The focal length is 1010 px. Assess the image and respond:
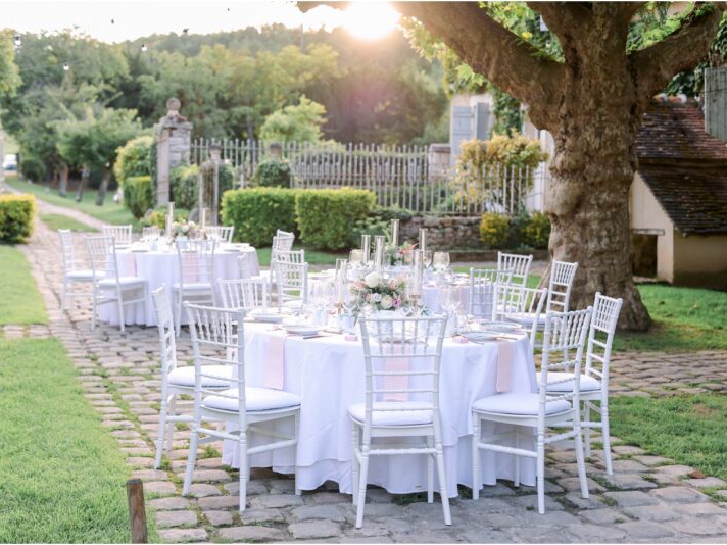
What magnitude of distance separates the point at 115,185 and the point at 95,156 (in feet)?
35.3

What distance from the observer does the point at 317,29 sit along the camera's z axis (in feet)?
169

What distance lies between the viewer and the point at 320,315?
6310 mm

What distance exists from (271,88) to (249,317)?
4042 centimetres

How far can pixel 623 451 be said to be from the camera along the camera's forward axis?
6.63 meters

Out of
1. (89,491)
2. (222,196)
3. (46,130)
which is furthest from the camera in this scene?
(46,130)

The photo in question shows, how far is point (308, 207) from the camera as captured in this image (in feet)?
67.0

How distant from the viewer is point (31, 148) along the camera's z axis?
47.1m

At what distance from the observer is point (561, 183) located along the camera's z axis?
11.5 meters

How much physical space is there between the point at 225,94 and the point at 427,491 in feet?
138

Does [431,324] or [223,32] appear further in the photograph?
[223,32]

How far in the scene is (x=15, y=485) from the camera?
5.47 metres

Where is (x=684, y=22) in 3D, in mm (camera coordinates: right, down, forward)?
(3764, -2926, 11821)

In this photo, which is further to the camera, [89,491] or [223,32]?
[223,32]

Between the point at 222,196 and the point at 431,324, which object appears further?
the point at 222,196

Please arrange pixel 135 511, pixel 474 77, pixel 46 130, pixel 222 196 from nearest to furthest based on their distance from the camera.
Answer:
pixel 135 511 < pixel 474 77 < pixel 222 196 < pixel 46 130

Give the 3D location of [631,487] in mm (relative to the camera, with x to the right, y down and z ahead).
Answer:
(1546, 1240, 5819)

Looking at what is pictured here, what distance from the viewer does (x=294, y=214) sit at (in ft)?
69.2

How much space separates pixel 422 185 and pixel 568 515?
21.1 metres

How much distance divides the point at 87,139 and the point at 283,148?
20.4 m

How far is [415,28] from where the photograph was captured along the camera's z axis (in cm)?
1332

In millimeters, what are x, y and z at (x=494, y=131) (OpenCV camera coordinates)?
(3011, -3245, 23170)

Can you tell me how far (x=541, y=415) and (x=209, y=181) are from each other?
743 inches
